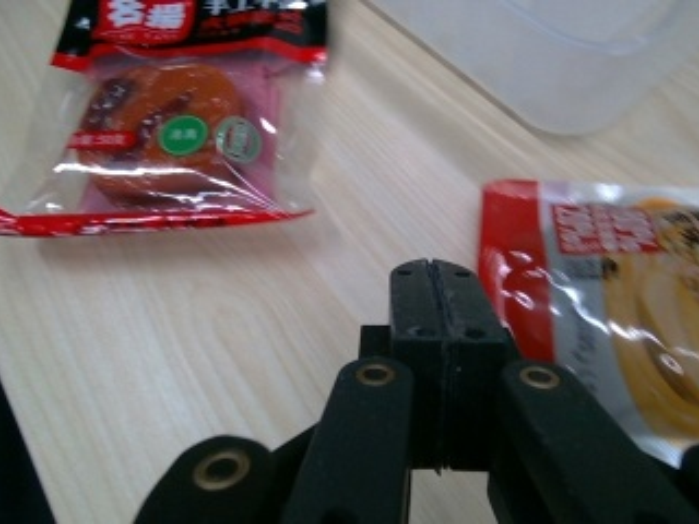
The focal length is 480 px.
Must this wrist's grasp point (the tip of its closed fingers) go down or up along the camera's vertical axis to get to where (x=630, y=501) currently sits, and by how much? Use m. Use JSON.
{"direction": "down", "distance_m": 0.017}

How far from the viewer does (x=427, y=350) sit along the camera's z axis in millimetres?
73

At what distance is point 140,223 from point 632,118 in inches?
7.29

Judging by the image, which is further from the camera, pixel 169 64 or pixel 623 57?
pixel 169 64

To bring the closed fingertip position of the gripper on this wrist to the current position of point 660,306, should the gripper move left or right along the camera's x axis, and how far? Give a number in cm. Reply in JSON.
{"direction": "right", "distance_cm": 7.2}

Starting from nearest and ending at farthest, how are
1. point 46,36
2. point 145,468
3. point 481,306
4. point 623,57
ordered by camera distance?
point 481,306 → point 623,57 → point 145,468 → point 46,36

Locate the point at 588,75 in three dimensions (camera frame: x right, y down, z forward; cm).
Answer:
(7.1, -5.5, 13.5)

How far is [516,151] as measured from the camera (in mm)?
177

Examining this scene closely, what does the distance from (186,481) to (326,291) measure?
0.367 ft

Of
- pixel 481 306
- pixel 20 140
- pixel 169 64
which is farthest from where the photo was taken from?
pixel 20 140

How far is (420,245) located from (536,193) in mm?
43

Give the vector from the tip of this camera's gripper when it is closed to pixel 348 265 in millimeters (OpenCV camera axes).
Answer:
(-17, -5, 56)

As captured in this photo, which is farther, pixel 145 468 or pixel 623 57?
pixel 145 468

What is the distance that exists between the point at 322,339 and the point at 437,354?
0.088 meters

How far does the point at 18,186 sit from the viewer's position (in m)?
0.205

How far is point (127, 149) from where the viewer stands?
0.577 ft

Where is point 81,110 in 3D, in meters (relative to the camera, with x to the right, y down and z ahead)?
(-0.103, -0.059, 0.190)

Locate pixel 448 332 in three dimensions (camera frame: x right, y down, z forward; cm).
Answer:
(1.6, 1.1, 7.5)

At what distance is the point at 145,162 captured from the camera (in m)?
0.173

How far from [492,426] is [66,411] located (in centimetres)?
14.6

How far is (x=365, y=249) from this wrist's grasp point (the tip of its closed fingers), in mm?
59

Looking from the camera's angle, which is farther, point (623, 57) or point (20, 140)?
point (20, 140)

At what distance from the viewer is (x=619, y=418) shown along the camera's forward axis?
126 millimetres

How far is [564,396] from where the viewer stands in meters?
0.063

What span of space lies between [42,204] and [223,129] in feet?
0.231

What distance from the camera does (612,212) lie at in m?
0.149

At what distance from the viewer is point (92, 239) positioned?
0.188 metres
